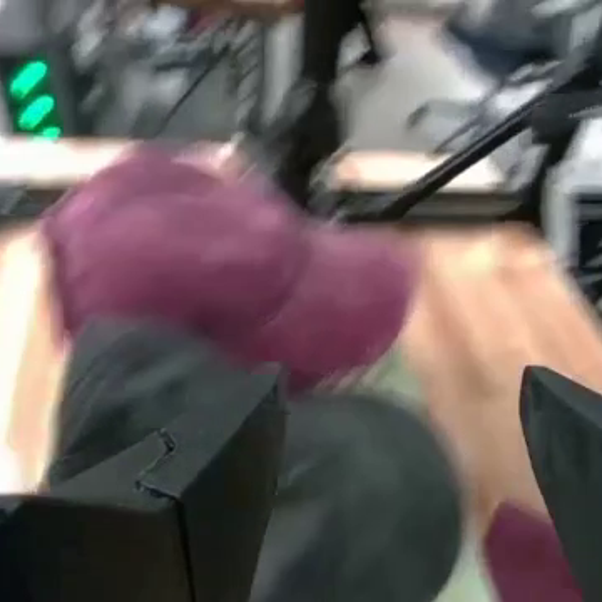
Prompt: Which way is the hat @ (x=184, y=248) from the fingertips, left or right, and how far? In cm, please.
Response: 10.7 centimeters to the left

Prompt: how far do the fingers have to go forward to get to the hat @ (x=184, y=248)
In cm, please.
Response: around 19.0 centimeters

